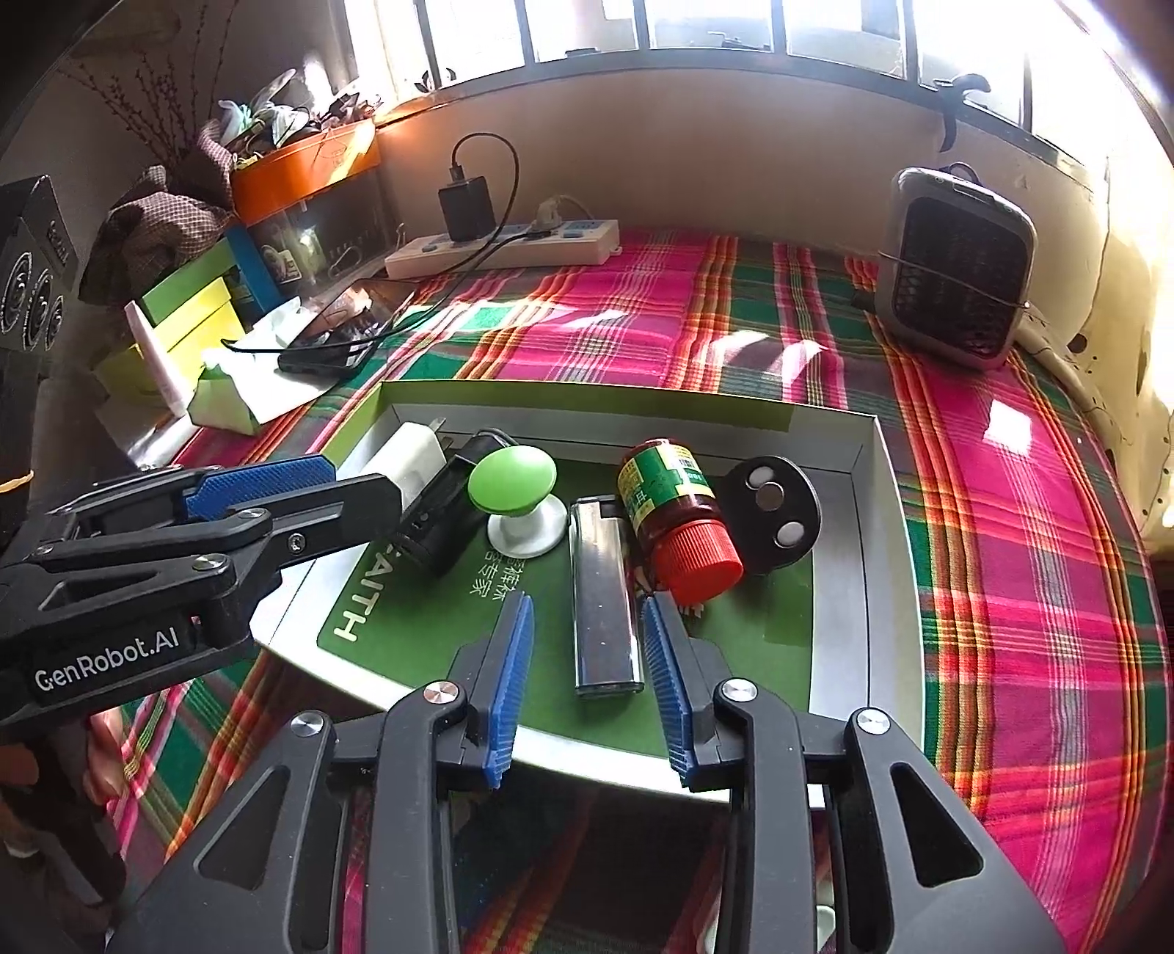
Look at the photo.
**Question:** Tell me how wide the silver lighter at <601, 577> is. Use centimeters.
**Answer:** 2.1 centimeters

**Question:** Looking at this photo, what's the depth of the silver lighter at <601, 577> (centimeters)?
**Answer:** 15.7 centimeters

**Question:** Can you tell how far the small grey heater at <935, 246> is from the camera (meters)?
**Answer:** 0.195 meters

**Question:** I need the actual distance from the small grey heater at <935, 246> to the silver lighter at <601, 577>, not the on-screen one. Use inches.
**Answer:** 11.7 inches

